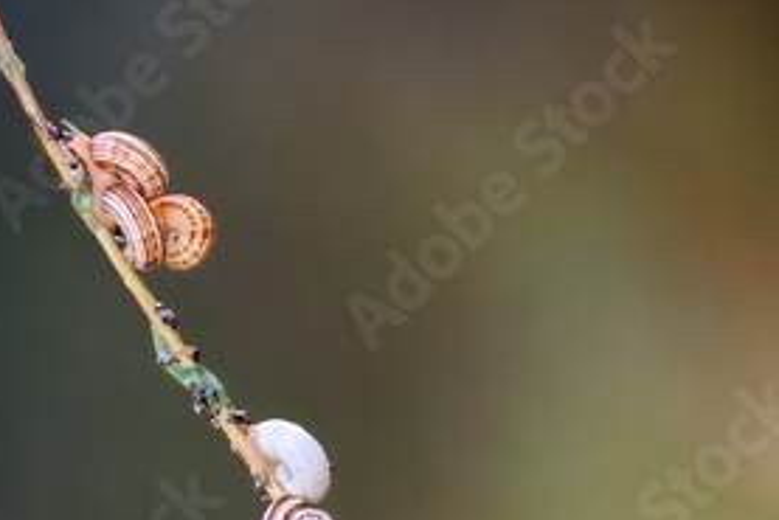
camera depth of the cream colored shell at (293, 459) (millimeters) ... 364
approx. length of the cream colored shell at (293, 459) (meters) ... 0.016
